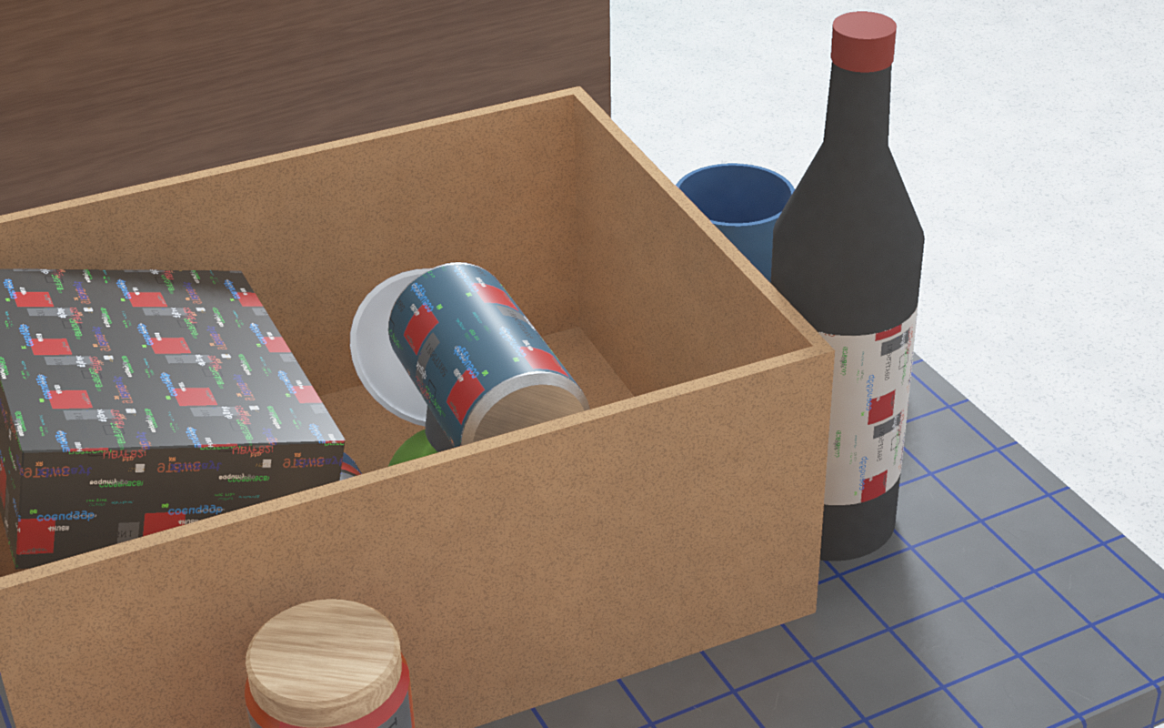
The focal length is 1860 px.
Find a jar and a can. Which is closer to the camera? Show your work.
Jar: at (327, 670), depth ≈ 76.0 cm
Can: at (477, 356), depth ≈ 88.6 cm
Comparison: 76.0 < 88.6
Closer: jar
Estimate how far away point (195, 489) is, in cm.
84.7
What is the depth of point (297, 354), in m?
1.118
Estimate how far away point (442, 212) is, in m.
1.106
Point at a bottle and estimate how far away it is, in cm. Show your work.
Position in the image: (857, 284)
Endpoints: (771, 281), (919, 290)
Size in pixels = √((919 − 771)² + (290 − 281)²) = 148 px
True size ≈ 7.4 cm
Distance from the camera = focal length × true size / size in pixels = 1860 × 7.4 / 148 = 93.0 cm
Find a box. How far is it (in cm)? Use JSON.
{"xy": [145, 408], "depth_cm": 86.3}
